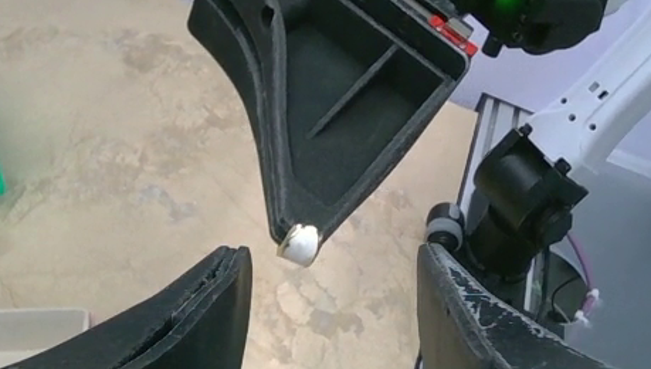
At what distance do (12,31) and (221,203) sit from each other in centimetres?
34.6

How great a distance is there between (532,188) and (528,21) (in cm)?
22.7

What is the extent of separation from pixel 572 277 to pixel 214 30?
492 mm

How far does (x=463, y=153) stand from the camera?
738 mm

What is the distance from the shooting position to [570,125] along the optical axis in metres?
0.483

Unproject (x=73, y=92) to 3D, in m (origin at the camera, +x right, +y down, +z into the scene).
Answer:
(-0.268, -0.098, 0.662)

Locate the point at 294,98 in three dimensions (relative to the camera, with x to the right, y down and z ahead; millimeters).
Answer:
(-10, -27, 193)

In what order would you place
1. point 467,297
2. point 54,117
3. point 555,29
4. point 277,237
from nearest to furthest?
point 467,297
point 277,237
point 555,29
point 54,117

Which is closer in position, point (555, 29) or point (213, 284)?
point (213, 284)

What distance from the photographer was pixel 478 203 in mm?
625

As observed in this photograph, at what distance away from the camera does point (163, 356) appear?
8.4cm

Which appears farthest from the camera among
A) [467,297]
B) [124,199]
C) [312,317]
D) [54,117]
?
[54,117]

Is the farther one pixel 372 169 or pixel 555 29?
pixel 555 29

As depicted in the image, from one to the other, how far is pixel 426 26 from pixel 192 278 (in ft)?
0.411

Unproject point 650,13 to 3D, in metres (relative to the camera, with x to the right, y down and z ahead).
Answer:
(0.256, -0.135, 0.458)

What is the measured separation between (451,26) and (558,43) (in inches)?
5.30

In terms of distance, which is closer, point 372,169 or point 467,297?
point 467,297

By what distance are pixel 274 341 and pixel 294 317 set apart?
29 mm

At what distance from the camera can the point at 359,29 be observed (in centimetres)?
20.7

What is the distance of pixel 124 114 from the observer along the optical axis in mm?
656

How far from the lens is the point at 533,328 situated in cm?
9.2

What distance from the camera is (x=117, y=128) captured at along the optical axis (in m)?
0.638

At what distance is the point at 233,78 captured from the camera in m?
0.224
